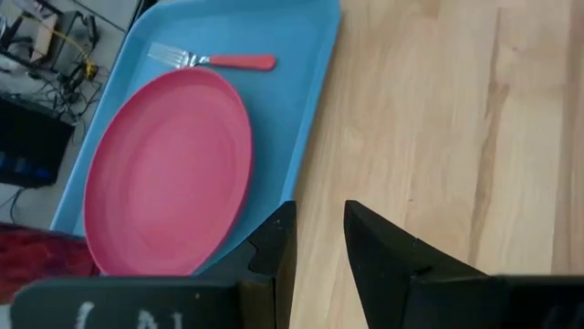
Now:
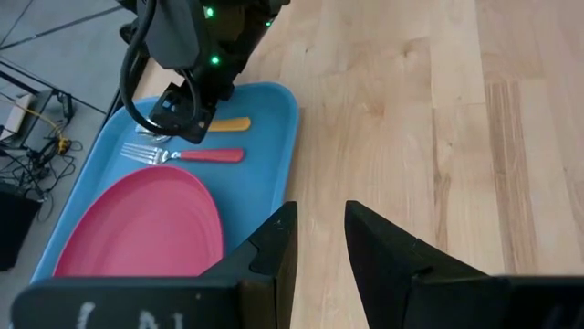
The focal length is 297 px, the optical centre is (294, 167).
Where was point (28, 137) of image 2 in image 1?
[57, 60]
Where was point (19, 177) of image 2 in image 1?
[52, 100]
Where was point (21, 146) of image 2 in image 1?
[51, 69]
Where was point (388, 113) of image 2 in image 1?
[443, 16]
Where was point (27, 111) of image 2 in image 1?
[54, 32]
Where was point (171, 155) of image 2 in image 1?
[199, 60]
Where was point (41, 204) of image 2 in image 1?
[74, 127]
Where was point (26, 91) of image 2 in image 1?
[51, 12]
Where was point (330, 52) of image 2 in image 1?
out of view
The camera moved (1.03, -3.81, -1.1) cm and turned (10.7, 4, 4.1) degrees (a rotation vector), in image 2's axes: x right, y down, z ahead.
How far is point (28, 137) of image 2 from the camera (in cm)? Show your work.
Same point in image 1: (57, 60)
Lens distortion: small
Without the rotation = (57, 60) rotated by (-10.7, -4, -4.1) degrees = (27, 133)
Shift in y = 133 - 137 = -4 px, too small to triangulate
Depth ≈ 250.4 cm
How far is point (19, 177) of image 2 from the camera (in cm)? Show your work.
Same point in image 1: (52, 100)
Lens distortion: small
Without the rotation = (52, 100) rotated by (-10.7, -4, -4.1) degrees = (18, 173)
Shift in y = 173 - 177 = -4 px, too small to triangulate
Depth ≈ 224.3 cm
